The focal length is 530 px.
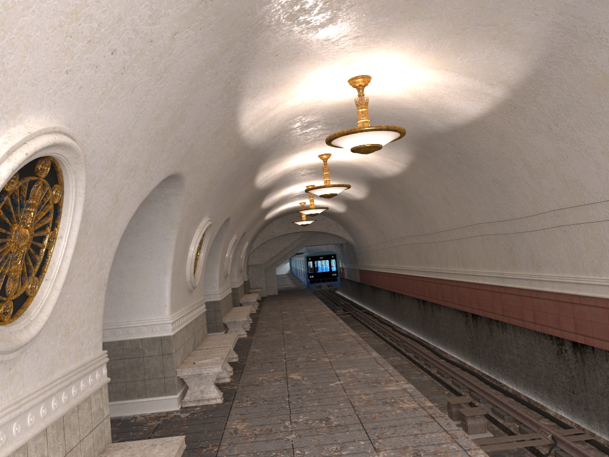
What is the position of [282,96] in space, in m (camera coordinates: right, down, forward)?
(-0.26, -1.60, 6.37)

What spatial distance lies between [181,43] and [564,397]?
25.3 feet

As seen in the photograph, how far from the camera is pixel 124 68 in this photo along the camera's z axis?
3100mm

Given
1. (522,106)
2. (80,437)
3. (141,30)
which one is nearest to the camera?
(141,30)

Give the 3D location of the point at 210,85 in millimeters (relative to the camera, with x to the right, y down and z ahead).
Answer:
(-813, -1236, 4576)

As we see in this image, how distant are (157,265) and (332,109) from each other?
339 centimetres

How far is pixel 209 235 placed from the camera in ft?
30.0

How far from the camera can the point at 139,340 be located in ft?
22.8

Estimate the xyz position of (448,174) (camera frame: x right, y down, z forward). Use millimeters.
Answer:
(2695, -1017, 9854)

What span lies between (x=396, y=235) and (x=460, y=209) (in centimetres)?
621

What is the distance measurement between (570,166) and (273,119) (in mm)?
3842

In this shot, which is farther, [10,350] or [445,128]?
[445,128]

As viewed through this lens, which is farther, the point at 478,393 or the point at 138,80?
the point at 478,393

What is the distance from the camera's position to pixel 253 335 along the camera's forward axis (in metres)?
13.2

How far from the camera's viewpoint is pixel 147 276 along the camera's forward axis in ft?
22.9

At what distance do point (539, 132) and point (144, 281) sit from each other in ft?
17.7

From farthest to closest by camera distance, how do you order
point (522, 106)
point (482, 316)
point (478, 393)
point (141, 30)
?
point (482, 316), point (478, 393), point (522, 106), point (141, 30)

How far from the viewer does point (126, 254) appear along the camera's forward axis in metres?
6.89

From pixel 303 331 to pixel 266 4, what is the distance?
1019 centimetres

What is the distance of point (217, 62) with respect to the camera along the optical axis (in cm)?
426

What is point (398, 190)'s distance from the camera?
13251 millimetres

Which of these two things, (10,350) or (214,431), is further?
(214,431)

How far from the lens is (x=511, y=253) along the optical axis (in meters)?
9.19
